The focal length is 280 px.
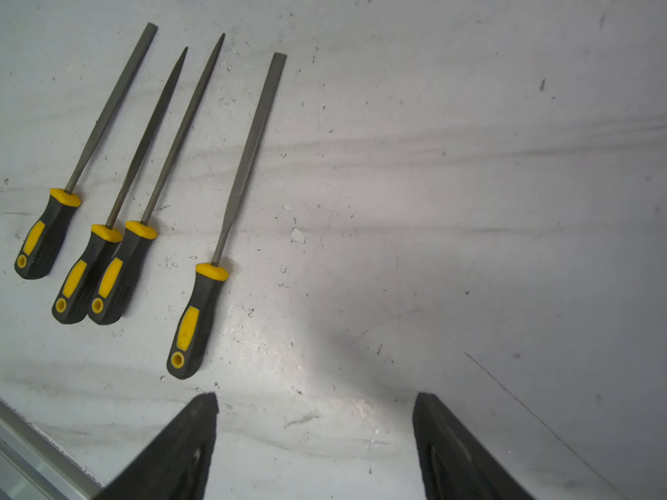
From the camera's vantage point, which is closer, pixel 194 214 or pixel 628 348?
pixel 628 348

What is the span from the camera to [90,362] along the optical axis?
0.173 m

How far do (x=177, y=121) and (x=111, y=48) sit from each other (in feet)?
0.257

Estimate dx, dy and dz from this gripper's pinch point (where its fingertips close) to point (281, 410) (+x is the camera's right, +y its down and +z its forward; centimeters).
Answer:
(-2.3, 2.9, 5.3)

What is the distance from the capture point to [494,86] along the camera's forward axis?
0.137 meters

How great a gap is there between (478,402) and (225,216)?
15.5 cm

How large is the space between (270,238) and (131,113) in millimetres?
128

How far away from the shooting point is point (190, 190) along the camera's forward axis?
165mm

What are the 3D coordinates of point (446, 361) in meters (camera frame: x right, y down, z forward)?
(0.052, 0.048, 0.134)

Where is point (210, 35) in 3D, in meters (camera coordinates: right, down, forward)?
(-0.076, -0.123, 0.168)

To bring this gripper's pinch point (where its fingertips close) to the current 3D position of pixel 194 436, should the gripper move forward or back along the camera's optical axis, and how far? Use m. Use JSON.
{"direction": "back", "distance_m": 0.019}

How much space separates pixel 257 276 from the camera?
0.154 metres

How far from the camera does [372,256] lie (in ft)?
0.469

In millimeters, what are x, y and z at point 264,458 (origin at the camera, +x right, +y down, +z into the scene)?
(-38, 104, 148)

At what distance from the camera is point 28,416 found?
0.595ft

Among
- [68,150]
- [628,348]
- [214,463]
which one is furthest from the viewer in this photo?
[68,150]

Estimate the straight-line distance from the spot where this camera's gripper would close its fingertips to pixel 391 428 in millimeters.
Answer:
61

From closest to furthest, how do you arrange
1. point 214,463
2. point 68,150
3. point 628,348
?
point 628,348 → point 214,463 → point 68,150

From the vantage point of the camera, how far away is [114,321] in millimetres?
162

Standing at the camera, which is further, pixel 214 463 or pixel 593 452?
pixel 214 463

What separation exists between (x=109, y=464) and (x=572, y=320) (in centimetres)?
26.4

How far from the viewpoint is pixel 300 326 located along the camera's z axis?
0.148 m

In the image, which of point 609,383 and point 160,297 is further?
point 160,297

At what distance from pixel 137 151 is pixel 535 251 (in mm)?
226

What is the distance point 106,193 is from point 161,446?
0.175 metres

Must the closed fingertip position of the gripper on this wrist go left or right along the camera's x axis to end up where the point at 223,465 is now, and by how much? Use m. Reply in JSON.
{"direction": "left", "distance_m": 0.056}

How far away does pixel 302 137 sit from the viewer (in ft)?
0.502
